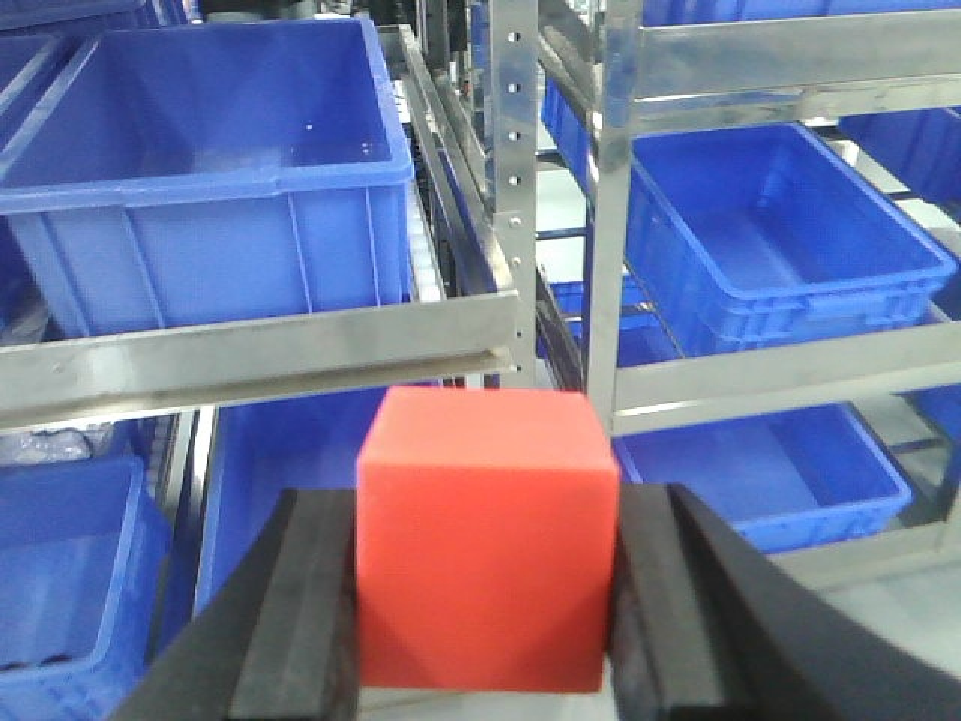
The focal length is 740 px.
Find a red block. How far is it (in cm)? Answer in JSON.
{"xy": [488, 487], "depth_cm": 10.9}
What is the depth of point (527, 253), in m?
0.782
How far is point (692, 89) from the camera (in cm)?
73.4
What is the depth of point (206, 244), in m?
0.675
